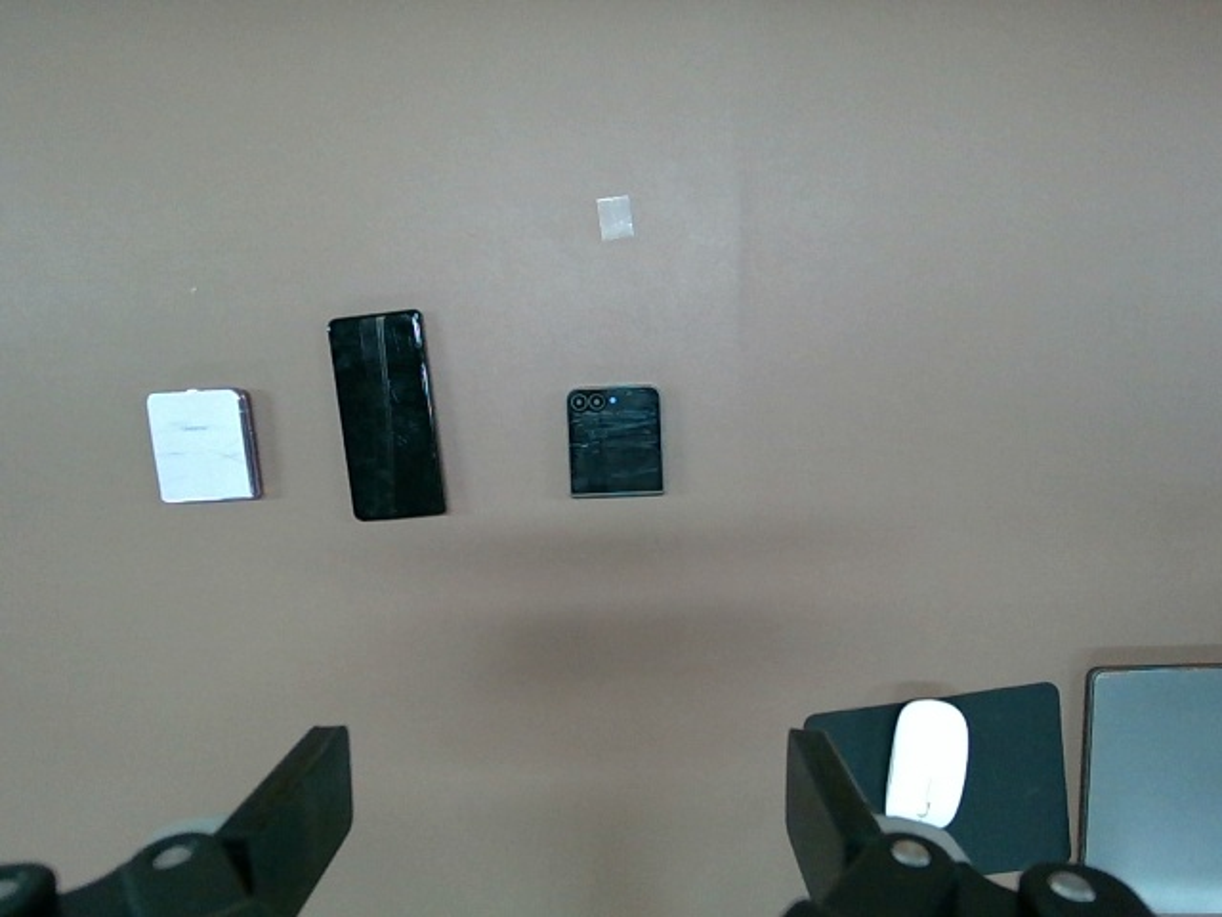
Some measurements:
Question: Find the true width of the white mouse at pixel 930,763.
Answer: 2.4 inches.

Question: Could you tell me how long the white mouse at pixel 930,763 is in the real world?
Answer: 4.0 inches.

